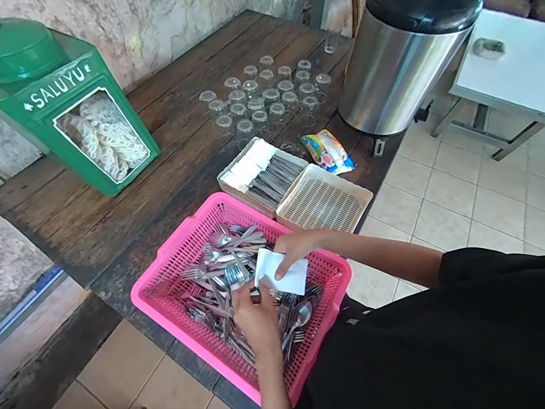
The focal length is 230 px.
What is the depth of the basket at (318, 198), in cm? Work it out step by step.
Opposite edges: (288, 190), (358, 223)
Real span ≈ 23.6 cm
Span in pixels = √((358 - 288)² + (223 - 190)²) = 77 px
Depth = focal length · real span / span in pixels = 230 · 23.6 / 77 = 70.5 cm
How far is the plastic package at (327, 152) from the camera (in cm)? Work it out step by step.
Opposite edges: (315, 134), (341, 173)
Real span ≈ 16.3 cm
Span in pixels = √((341 - 315)² + (173 - 134)²) = 47 px
Depth = focal length · real span / span in pixels = 230 · 16.3 / 47 = 79.8 cm
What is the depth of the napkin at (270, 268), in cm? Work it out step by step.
Opposite edges: (255, 266), (306, 276)
Real span ≈ 10.1 cm
Span in pixels = √((306 - 255)² + (276 - 266)²) = 52 px
Depth = focal length · real span / span in pixels = 230 · 10.1 / 52 = 44.7 cm
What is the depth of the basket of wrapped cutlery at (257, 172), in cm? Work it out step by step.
Opposite edges: (217, 176), (275, 214)
Real span ≈ 22.2 cm
Span in pixels = √((275 - 217)² + (214 - 176)²) = 69 px
Depth = focal length · real span / span in pixels = 230 · 22.2 / 69 = 74.0 cm
